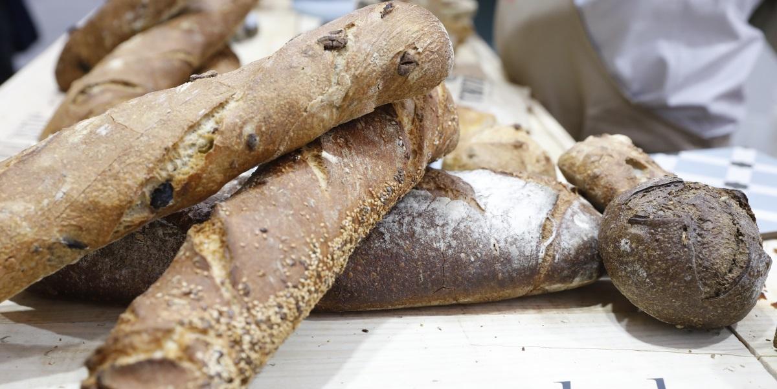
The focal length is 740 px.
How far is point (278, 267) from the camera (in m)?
0.369
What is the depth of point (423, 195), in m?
0.475
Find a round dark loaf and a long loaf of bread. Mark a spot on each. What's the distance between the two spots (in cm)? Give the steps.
Round dark loaf: at (684, 251), depth ≈ 41.6 cm
Long loaf of bread: at (403, 247), depth ≈ 45.4 cm
Difference in the image plane ≈ 15.8 cm
Depth difference = 45.4 − 41.6 = 3.8 cm
Distance = √(difference in the image plane² + depth difference²) = √(15.8² + 3.8²) = 16.3 cm
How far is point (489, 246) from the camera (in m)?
0.459
